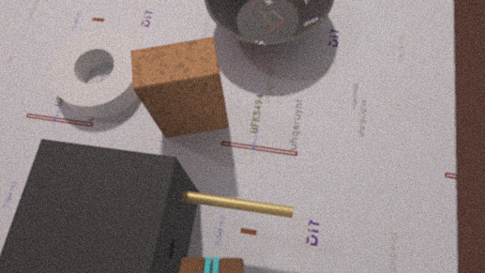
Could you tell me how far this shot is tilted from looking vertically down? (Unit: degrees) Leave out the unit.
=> 23
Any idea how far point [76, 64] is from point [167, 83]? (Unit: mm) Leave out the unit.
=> 119
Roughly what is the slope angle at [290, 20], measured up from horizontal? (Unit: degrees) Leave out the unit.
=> 0
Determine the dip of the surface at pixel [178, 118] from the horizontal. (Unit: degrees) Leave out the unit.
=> 90
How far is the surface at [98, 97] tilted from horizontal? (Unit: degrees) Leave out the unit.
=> 0
